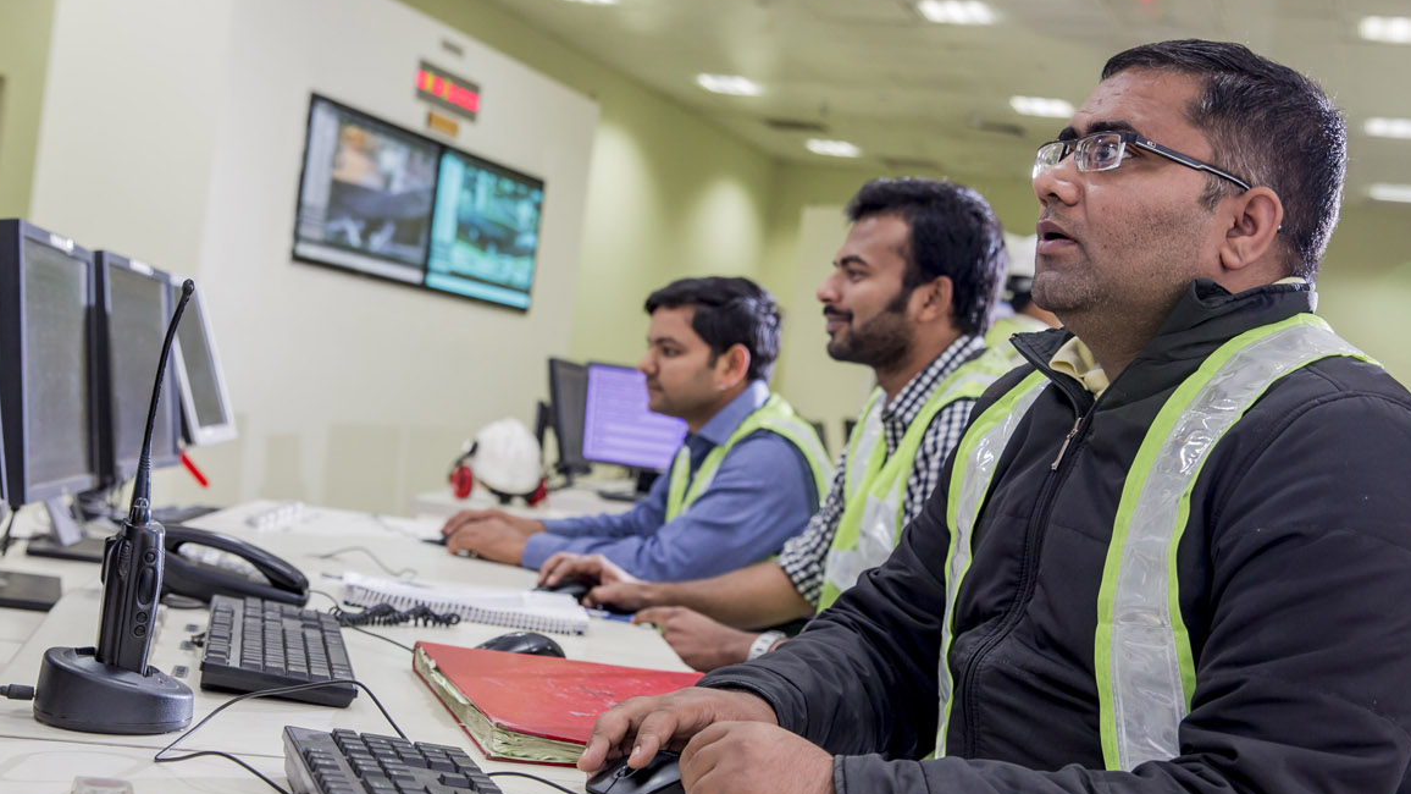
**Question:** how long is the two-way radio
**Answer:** Approximately 0.33 m

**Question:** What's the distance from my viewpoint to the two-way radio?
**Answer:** Approximately 1.56 m

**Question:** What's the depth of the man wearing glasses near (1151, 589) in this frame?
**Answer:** Approximately 1.61 m

